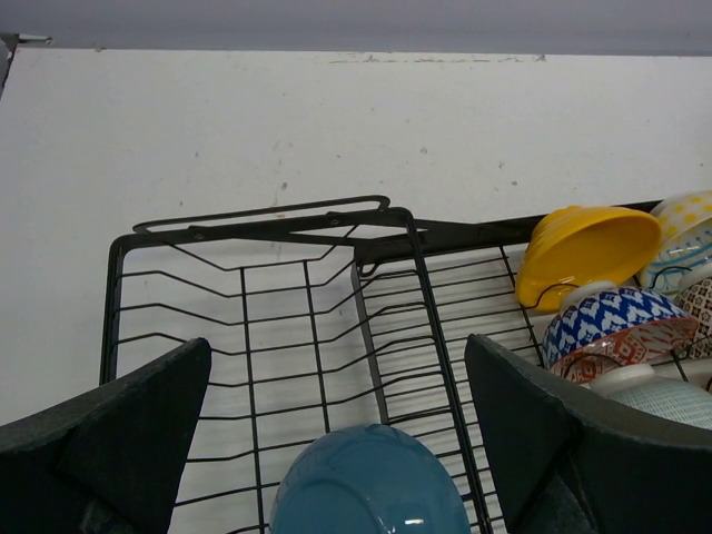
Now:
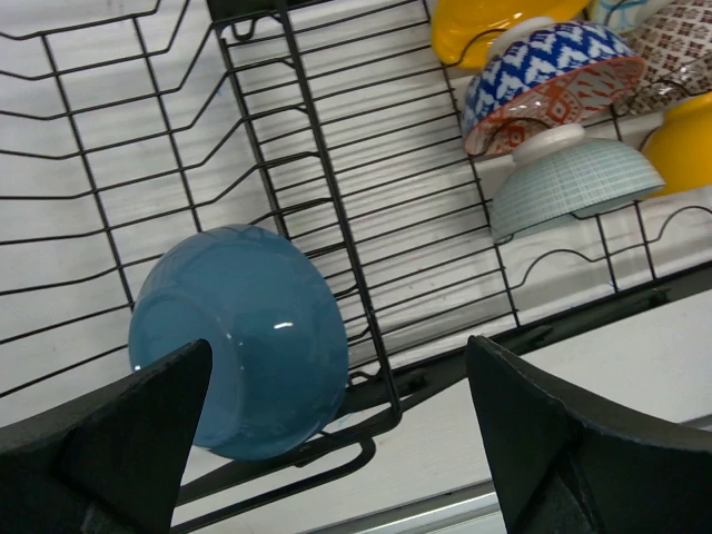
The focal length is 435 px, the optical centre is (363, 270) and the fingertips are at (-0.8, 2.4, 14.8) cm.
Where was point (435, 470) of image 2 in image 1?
out of view
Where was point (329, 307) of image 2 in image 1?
[459, 507]
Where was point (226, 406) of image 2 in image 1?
out of view
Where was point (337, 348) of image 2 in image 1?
out of view
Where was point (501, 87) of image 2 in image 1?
[581, 331]
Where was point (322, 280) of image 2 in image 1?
[452, 481]
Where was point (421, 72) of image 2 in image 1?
[503, 311]
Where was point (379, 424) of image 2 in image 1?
out of view
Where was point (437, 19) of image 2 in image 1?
[521, 274]
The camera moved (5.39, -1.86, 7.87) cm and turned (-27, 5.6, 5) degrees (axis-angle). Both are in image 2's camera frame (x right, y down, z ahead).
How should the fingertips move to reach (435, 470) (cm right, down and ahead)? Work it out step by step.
Same point in image 1: out of view, so can't triangulate
Estimated depth ≈ 35.8 cm
Right of the camera = (x − centre x) × depth / focal length = (435 − 363) × 35.8 / 435 = 5.9 cm
Down from the camera = (y − centre y) × depth / focal length = (470 − 270) × 35.8 / 435 = 16.5 cm
Offset = (right, down, depth) − fingertips = (5.9, 16.5, 35.8) − (-0.8, 2.4, 14.8) = (6.7, 14.1, 21.0) cm
Between the fingers? no
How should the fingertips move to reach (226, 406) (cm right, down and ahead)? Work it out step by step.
Same point in image 1: out of view, so can't triangulate
Estimated depth ≈ 18.0 cm
Right of the camera = (x − centre x) × depth / focal length = (226 − 363) × 18.0 / 435 = -5.7 cm
Down from the camera = (y − centre y) × depth / focal length = (406 − 270) × 18.0 / 435 = 5.6 cm
Offset = (right, down, depth) − fingertips = (-5.7, 5.6, 18.0) − (-0.8, 2.4, 14.8) = (-4.9, 3.2, 3.2) cm
Between the fingers? no
